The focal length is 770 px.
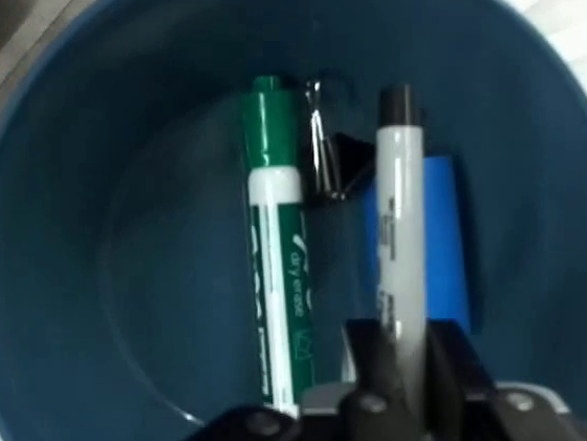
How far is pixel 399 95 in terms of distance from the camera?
17.0cm

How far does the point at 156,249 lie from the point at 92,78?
0.202 ft

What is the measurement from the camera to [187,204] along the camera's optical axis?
239 mm

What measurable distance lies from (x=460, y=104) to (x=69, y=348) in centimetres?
13.1

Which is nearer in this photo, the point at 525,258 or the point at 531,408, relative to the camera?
the point at 531,408

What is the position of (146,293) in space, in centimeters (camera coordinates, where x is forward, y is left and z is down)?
(23.7, 4.6, 2.3)

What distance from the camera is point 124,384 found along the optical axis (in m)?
0.229

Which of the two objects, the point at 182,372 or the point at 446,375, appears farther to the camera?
the point at 182,372

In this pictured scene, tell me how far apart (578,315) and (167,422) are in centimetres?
12.4

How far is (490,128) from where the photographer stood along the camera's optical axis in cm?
22.5

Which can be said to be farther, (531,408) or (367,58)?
(367,58)

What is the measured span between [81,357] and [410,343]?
0.338 ft

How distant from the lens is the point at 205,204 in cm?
24.0

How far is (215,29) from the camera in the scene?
0.695 feet

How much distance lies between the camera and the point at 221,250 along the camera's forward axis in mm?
242

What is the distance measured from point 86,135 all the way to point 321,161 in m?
0.067

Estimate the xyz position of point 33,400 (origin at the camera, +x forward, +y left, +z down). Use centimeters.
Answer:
(19.3, 6.7, 4.6)

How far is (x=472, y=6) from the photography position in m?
0.206

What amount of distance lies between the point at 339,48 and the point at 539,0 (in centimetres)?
8.2

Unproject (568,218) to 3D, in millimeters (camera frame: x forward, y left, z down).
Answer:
(215, -76, 0)

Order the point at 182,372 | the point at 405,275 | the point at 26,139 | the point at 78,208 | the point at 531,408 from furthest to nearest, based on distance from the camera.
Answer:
the point at 182,372
the point at 78,208
the point at 26,139
the point at 405,275
the point at 531,408

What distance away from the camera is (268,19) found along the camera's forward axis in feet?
0.701

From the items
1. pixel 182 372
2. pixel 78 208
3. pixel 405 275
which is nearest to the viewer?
pixel 405 275
